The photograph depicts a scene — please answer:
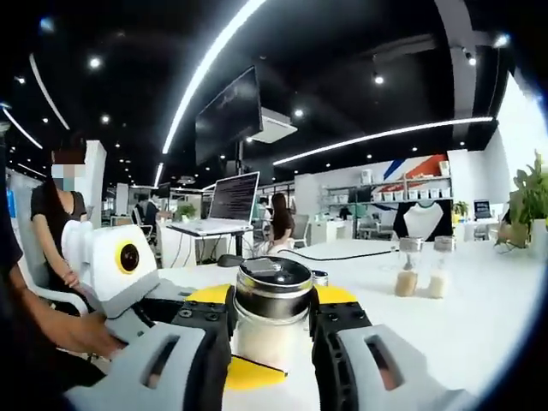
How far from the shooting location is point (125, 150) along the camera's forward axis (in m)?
4.057

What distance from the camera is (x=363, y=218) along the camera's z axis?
4402 mm

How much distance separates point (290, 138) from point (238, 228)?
13.477 feet

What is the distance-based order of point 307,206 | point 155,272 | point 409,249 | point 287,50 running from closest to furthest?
1. point 155,272
2. point 409,249
3. point 287,50
4. point 307,206

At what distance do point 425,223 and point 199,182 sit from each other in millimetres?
6163

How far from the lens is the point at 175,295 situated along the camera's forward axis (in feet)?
0.437

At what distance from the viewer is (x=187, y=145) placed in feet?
14.407

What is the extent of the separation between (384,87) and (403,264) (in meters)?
3.101

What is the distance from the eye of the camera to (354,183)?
201.73 inches

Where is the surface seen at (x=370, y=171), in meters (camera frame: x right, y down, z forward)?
(2.870, -0.983, 4.650)

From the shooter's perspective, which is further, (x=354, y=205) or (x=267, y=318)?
(x=354, y=205)

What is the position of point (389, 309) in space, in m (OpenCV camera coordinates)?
(0.208, 0.184, 0.230)

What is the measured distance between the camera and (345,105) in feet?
9.222

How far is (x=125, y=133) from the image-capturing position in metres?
3.208

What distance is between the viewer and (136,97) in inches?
86.03

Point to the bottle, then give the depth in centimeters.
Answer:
(272, 317), 8.4 centimeters

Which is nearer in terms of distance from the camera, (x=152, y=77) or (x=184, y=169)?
(x=152, y=77)

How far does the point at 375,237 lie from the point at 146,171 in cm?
755.0
